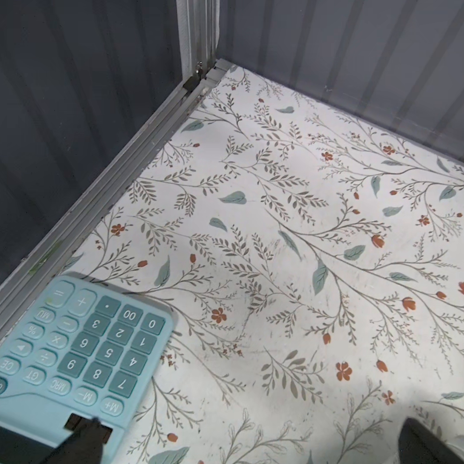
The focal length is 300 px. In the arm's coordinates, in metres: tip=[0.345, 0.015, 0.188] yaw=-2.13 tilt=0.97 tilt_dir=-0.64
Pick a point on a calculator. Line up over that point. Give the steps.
Calculator: pixel (81, 351)
Spot straight below the gripper: (222, 441)
Offset right in the picture ≈ -0.117 m
Offset up in the picture ≈ 0.060 m
Picture right, in the arm's axes = (cos(yaw), sin(yaw)) = (cos(-2.13), sin(-2.13)) = (-0.531, -0.848)
Picture up, in the arm's axes = (-sin(yaw), cos(yaw)) = (0.848, -0.531)
Move = offset right · picture right + offset up · picture up = -0.117 · (-0.531, -0.848) + 0.060 · (0.848, -0.531) = (0.113, 0.067) m
Goal = tip + move = (0.345, 0.015) + (0.113, 0.067) = (0.458, 0.082) m
Distance to move = √(0.113² + 0.067²) = 0.131 m
Lined up already (within 0.02 m)? 0.131 ≥ 0.02, so no
